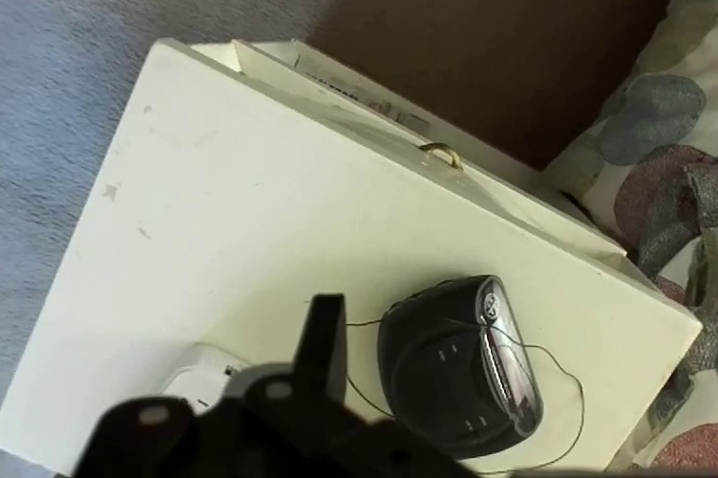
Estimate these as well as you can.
The scene depth at the black clock radio at (439,379) is 49.7cm.
The distance between the lens and the nightstand at (221,197) is 51.2cm.
The breadth of the black clock radio at (439,379) is about 10.9cm.
